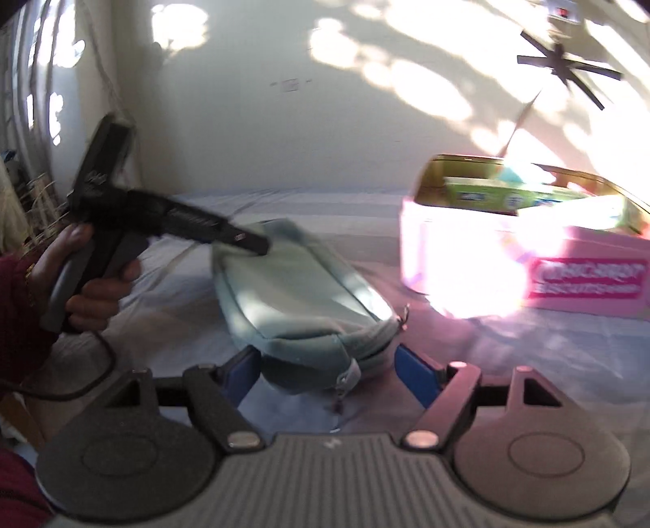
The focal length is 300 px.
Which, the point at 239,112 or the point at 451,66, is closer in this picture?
the point at 451,66

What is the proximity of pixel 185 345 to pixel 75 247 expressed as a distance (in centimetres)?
12.2

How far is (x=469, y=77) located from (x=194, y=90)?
596mm

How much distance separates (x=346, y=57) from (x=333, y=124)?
0.14m

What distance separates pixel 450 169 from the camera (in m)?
0.44

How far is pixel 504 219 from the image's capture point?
17.7cm

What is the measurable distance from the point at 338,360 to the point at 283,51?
1.955ft

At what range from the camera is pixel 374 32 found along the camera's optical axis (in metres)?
0.40

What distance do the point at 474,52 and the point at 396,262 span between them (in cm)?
41.5

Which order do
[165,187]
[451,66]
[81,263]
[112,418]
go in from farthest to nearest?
[165,187], [451,66], [81,263], [112,418]

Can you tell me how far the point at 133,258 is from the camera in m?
0.21

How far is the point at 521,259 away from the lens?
184mm

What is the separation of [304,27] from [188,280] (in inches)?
19.87

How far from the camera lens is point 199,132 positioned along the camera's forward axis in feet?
2.04

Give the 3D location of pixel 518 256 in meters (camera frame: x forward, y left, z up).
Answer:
(0.184, -0.130, 0.016)

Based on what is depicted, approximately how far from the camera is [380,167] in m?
0.54

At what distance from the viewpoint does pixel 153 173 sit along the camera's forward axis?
734 mm

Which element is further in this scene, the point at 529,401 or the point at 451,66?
the point at 451,66

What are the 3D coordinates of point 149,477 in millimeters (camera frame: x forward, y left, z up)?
(39, 34, -36)

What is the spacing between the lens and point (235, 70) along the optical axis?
51.1cm

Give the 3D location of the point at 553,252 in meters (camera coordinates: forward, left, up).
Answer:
(0.170, -0.154, 0.020)

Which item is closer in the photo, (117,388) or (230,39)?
(117,388)

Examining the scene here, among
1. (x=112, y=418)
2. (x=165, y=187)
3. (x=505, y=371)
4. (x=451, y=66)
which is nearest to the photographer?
(x=112, y=418)
